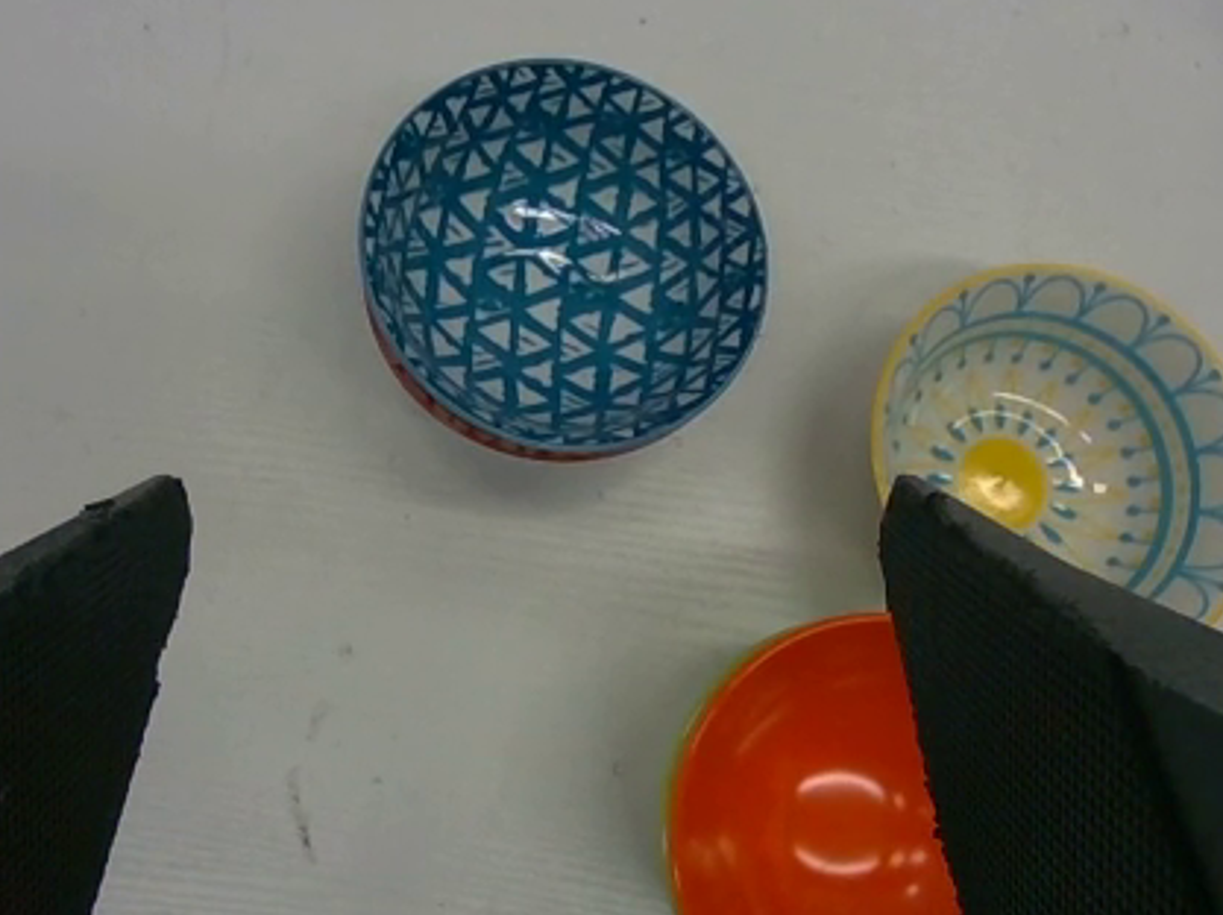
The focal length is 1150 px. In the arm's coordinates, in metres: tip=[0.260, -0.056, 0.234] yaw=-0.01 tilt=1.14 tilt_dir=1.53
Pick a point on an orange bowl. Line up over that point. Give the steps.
Orange bowl: at (810, 884)
Spot straight below the gripper: (488, 651)
Offset right in the image ≈ 0.090 m
Offset up in the image ≈ -0.064 m
Image right, in the arm's axes = (cos(yaw), sin(yaw)) = (cos(-0.01), sin(-0.01)) = (1.000, -0.010)
Image up, in the arm's axes = (-sin(yaw), cos(yaw)) = (0.010, 1.000)
Move = offset right * image right + offset up * image up = 0.090 * (1.000, -0.010) + (-0.064) * (0.010, 1.000) = (0.089, -0.065) m
Goal = tip + move = (0.260, -0.056) + (0.089, -0.065) = (0.349, -0.121) m
Length of the move = sqrt(0.089^2 + (-0.065)^2) = 0.110 m
Lined up already (within 0.02 m)? 0.110 >= 0.02, so no
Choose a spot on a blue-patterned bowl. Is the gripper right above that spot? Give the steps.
Blue-patterned bowl: at (561, 247)
Spot straight below the gripper: (488, 651)
Offset right in the image ≈ 0.020 m
Offset up in the image ≈ 0.126 m
Image right, in the arm's axes = (cos(yaw), sin(yaw)) = (cos(-0.01), sin(-0.01)) = (1.000, -0.010)
Image up, in the arm's axes = (-sin(yaw), cos(yaw)) = (0.010, 1.000)
Move = offset right * image right + offset up * image up = 0.020 * (1.000, -0.010) + 0.126 * (0.010, 1.000) = (0.021, 0.126) m
Goal = tip + move = (0.260, -0.056) + (0.021, 0.126) = (0.281, 0.070) m
Length of the move = sqrt(0.021^2 + 0.126^2) = 0.128 m
Lined up (within 0.02 m)? 0.128 >= 0.02, so no
